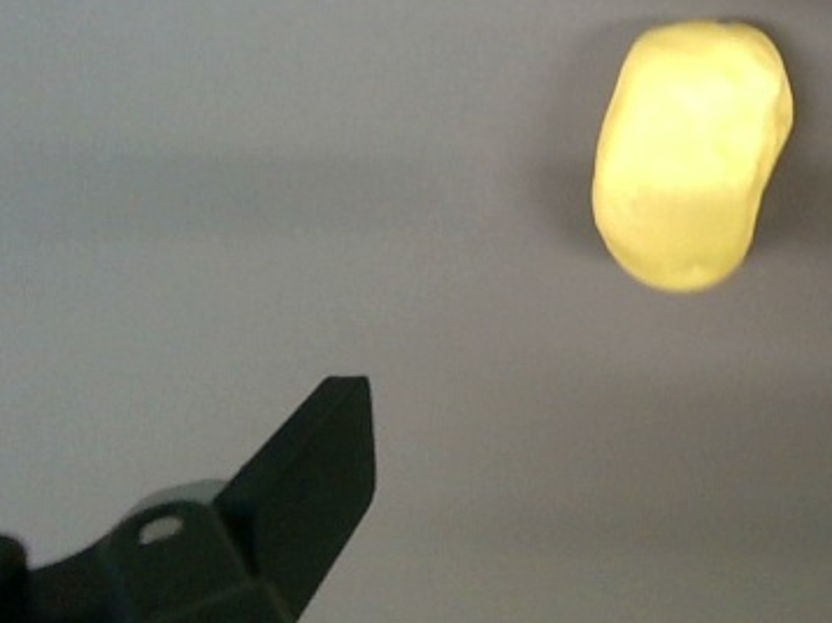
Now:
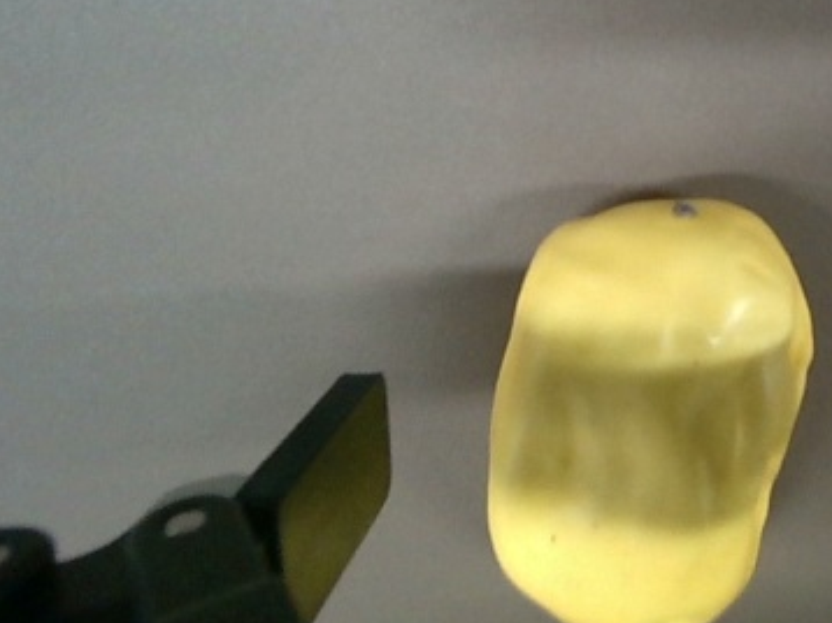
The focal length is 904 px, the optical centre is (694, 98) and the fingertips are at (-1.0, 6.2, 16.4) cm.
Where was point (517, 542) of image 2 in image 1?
[610, 205]
